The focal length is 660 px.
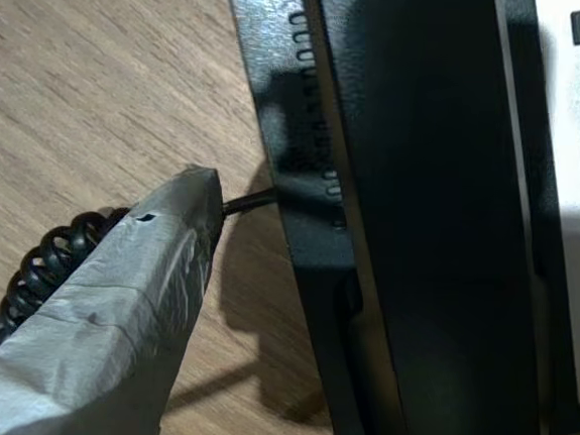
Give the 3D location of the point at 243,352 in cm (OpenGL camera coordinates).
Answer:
(-1.4, -4.6, -23.2)

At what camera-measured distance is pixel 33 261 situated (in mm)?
217

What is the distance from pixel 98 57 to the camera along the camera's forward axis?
0.22m

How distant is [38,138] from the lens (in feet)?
0.75

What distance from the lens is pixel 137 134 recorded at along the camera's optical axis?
0.23 m

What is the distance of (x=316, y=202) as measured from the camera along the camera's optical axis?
0.18 m

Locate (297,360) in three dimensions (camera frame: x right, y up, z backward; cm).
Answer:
(0.4, -4.9, -22.7)

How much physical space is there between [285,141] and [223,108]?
0.05 metres

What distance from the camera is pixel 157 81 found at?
0.22 meters

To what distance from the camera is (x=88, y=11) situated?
0.22m

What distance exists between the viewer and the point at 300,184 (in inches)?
6.97

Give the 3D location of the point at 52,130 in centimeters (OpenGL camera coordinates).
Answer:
(-7.4, 2.7, -22.8)

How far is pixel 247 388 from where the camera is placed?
0.23m
